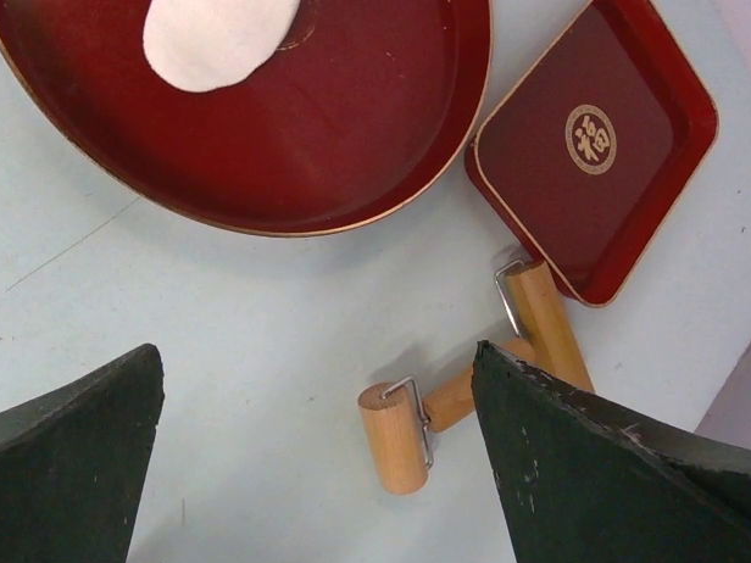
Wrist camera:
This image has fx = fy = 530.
Operator: Which way, rightward or leftward in the camera's view, must the dough at (212, 39) be slid to knock into the wooden roller at (391, 423)?
Robot: Rightward.
Operator: From the camera's viewpoint, would 'go left of the gold emblem at (589, 124)' be a good hint for finding the dough at (212, 39)?
Robot: Yes.
Operator: Approaching the gold emblem at (589, 124) to sweep it over to the wooden roller at (391, 423): come at it from the left or right, in camera terms?
Robot: Right.
Operator: Ranking the objects by how close they appear to the image's bottom edge, closest first, does the wooden roller at (391, 423) rank above the dough at (212, 39)?
Robot: Yes.
